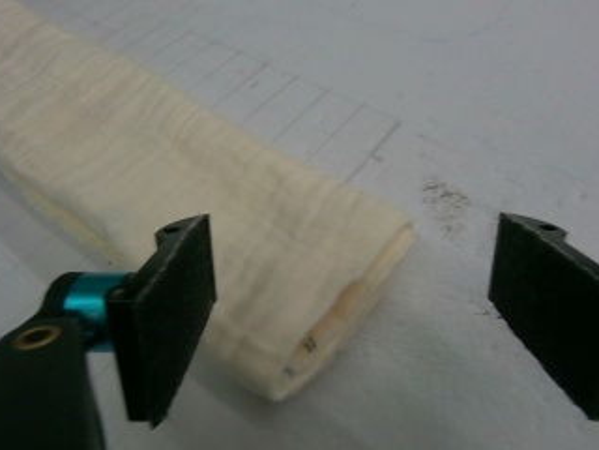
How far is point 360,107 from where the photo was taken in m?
0.185

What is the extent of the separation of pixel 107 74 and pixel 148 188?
71mm

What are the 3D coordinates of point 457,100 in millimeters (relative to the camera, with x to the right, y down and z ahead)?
(72, -57, 183)

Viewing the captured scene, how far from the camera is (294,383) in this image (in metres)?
0.114

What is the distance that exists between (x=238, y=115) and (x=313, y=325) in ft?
0.371

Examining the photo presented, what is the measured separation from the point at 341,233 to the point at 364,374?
42 millimetres

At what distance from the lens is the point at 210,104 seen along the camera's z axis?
195 millimetres

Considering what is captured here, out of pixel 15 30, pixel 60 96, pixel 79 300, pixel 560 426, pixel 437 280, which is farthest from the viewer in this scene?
pixel 15 30

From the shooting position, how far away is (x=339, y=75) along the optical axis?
0.199 m

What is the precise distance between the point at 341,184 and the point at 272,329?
0.052 meters

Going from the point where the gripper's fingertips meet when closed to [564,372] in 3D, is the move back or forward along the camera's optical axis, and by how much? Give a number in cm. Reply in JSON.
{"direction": "back", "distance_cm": 3.7}

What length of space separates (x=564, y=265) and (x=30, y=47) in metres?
0.230

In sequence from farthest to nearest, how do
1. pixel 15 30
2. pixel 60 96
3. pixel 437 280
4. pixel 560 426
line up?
pixel 15 30
pixel 60 96
pixel 437 280
pixel 560 426

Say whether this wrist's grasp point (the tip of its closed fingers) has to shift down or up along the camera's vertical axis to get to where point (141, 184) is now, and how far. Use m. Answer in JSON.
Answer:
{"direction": "up", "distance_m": 0.020}

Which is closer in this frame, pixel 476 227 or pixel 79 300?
pixel 79 300

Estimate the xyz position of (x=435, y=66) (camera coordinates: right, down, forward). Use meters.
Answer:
(0.067, -0.078, 0.198)

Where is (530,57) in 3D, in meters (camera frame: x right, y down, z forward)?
(0.114, -0.083, 0.196)

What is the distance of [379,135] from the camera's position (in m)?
0.174

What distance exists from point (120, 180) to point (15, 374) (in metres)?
0.100

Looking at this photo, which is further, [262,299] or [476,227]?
[476,227]

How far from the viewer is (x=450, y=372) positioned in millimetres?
118

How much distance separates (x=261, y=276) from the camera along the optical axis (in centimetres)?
11.3

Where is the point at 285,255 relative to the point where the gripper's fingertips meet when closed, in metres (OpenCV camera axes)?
(-0.016, 0.003, 0.013)

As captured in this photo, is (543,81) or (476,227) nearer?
(476,227)

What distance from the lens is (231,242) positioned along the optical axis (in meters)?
0.116

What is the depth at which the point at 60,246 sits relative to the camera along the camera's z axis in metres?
0.156

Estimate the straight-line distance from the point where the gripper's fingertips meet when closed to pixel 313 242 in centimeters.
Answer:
1.6
